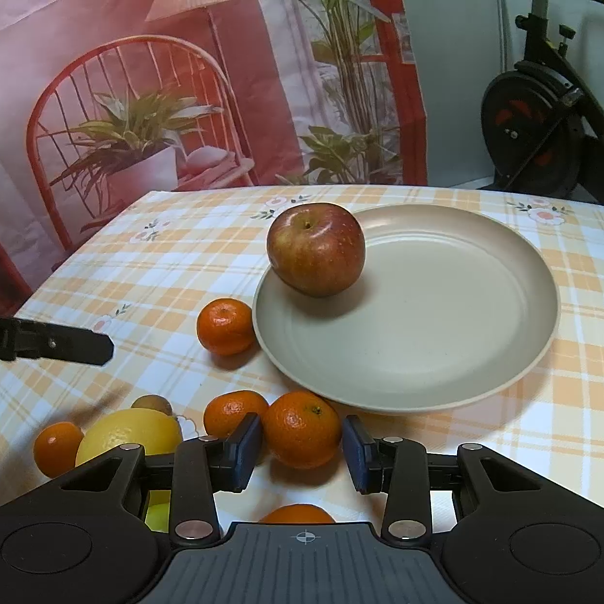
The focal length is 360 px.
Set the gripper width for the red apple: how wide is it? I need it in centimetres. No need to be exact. roughly 6 cm
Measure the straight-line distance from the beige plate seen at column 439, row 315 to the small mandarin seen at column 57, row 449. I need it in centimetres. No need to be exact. roughly 26 cm
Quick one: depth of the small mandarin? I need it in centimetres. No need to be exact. roughly 19 cm
